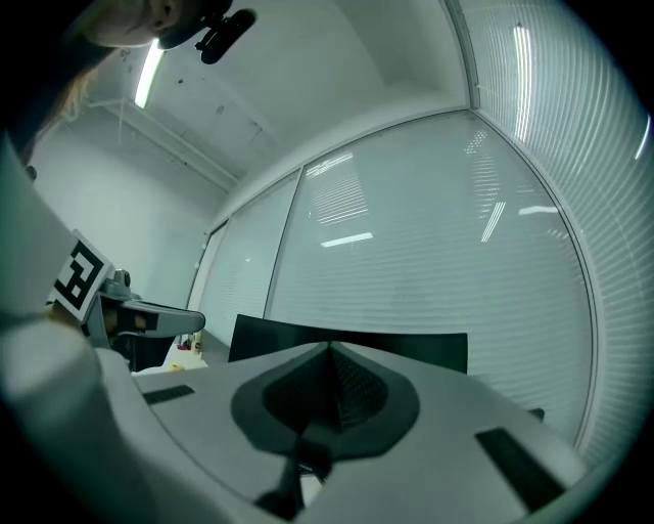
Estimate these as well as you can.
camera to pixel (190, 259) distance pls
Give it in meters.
2.021
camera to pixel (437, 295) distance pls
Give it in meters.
0.373
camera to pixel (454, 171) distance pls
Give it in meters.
0.454
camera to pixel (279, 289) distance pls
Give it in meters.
0.732
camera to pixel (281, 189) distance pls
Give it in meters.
1.168
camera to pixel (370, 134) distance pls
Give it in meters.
0.826
